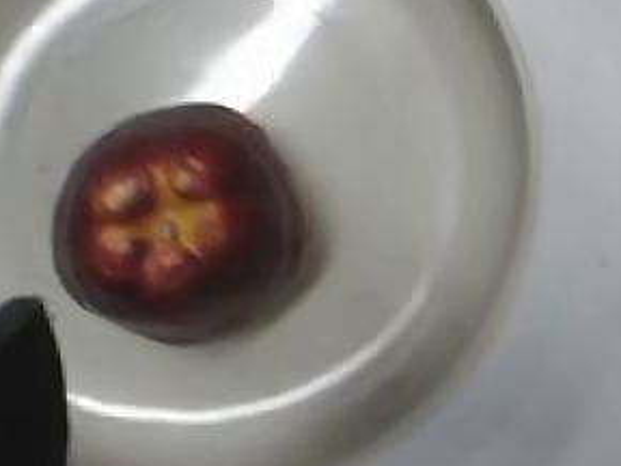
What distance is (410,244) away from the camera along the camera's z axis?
0.33 meters

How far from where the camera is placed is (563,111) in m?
0.33

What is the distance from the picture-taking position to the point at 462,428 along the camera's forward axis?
1.105 feet

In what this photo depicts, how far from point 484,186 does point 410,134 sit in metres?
0.03

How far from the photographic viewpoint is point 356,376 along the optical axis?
331 millimetres

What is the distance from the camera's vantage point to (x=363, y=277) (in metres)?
0.33

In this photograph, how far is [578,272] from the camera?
32.9 cm

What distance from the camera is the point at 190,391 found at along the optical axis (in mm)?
339

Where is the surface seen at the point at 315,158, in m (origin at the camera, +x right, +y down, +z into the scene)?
(0.002, -0.023, 0.333)

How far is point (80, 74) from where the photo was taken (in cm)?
34.0

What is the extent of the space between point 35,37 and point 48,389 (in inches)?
9.62

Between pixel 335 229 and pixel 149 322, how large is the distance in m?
0.07

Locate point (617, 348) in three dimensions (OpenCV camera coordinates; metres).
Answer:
(0.096, 0.036, 0.329)

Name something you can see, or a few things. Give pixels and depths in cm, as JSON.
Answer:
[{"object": "apple", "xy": [175, 218], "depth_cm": 28.2}, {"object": "plate", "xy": [432, 3], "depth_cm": 32.1}]

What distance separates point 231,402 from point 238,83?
0.10m
